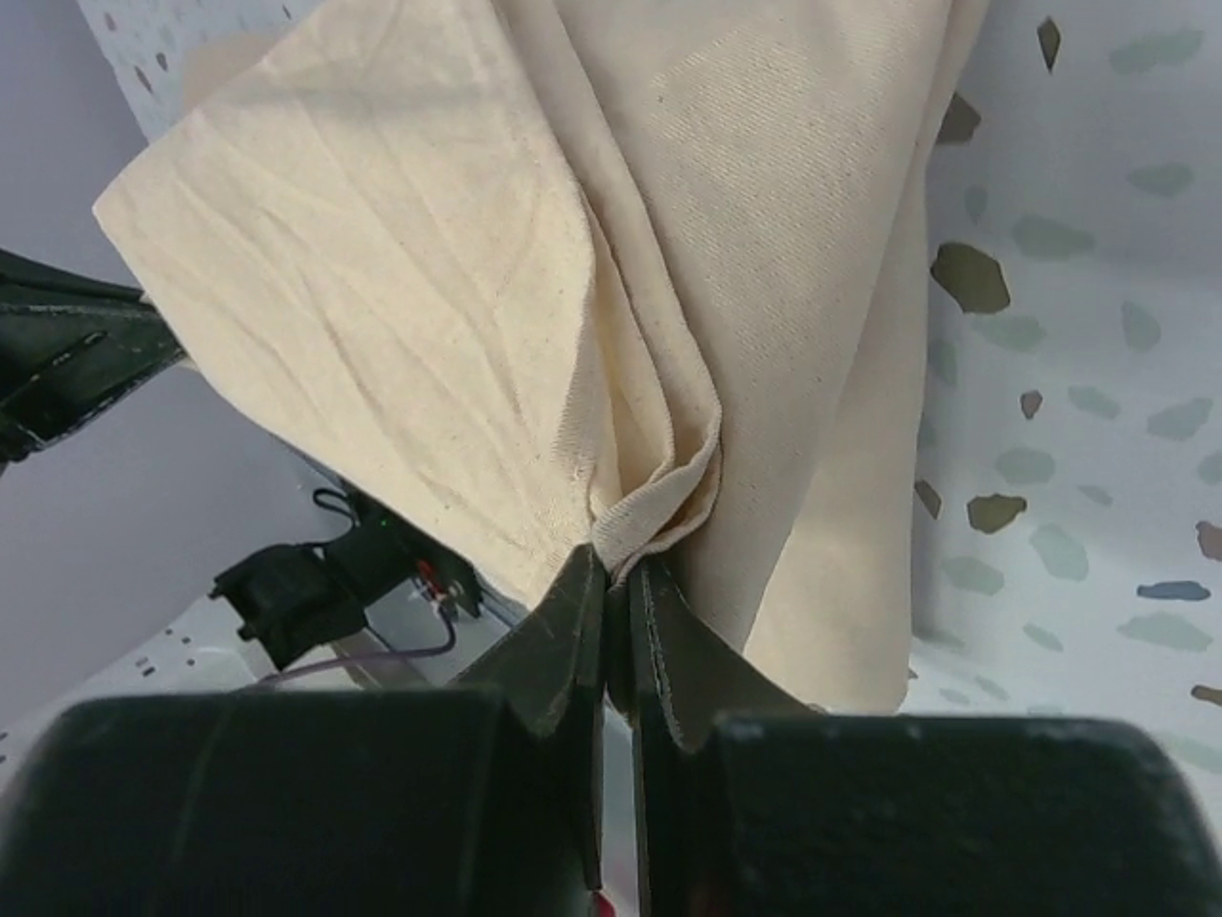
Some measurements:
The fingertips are 109 mm off the table.
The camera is 173 mm above the table.
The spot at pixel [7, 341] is 169 mm above the table.
